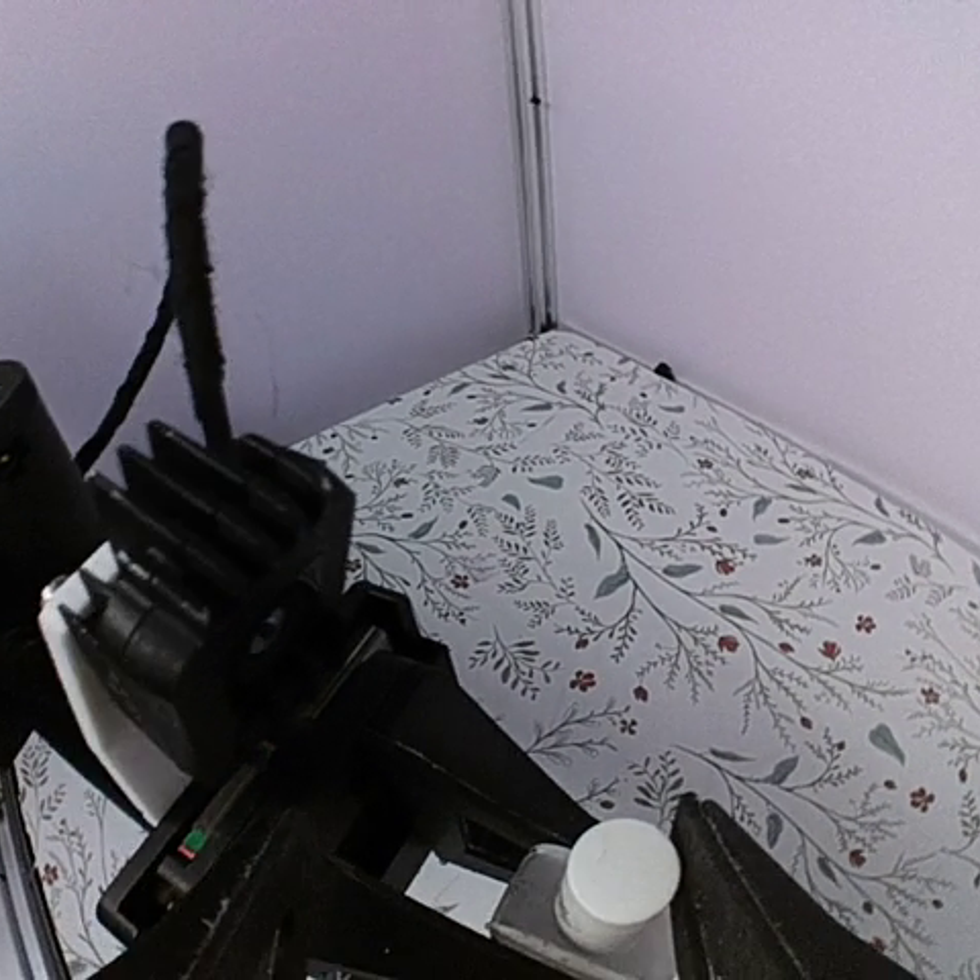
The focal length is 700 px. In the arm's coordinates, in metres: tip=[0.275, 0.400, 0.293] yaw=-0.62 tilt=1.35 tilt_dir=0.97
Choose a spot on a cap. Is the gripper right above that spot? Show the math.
Cap: pixel (619, 880)
Spot straight below the gripper: (500, 890)
Offset right in the picture ~ 0.018 m
Offset up in the picture ~ -0.011 m
Picture right, in the arm's axes = (cos(yaw), sin(yaw)) = (cos(-0.62), sin(-0.62)) = (0.814, -0.581)
Picture up, in the arm's axes = (-sin(yaw), cos(yaw)) = (0.581, 0.814)
Move = offset right * picture right + offset up * picture up = 0.018 * (0.814, -0.581) + (-0.011) * (0.581, 0.814) = (0.008, -0.019) m
Goal = tip + move = (0.275, 0.400) + (0.008, -0.019) = (0.283, 0.381) m
Distance to move = sqrt(0.008**2 + (-0.019)**2) = 0.021 m
Lined up (within 0.02 m)? 0.021 >= 0.02, so no
